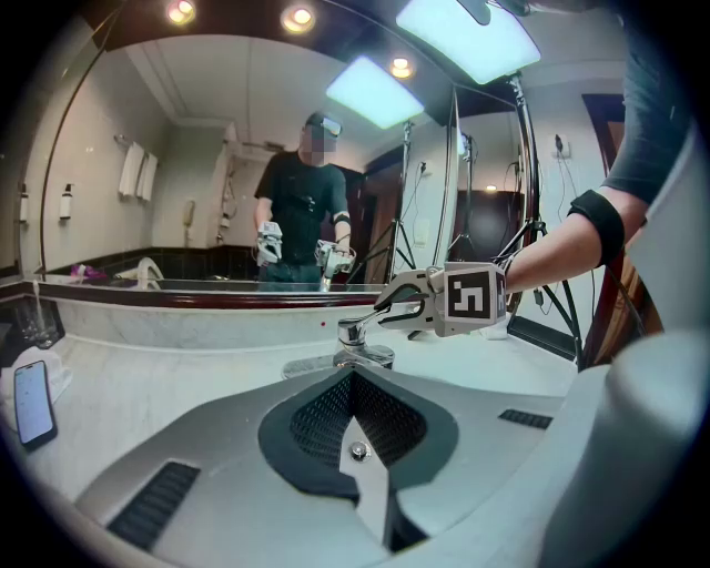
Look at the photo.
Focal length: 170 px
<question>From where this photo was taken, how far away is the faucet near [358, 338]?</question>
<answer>approx. 317 mm</answer>
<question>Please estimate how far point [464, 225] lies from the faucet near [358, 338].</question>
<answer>approx. 871 mm</answer>
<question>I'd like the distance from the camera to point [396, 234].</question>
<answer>approx. 787 mm</answer>
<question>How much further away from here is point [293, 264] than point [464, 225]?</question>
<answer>approx. 205 mm</answer>
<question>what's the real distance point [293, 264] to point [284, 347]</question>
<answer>approx. 704 mm</answer>
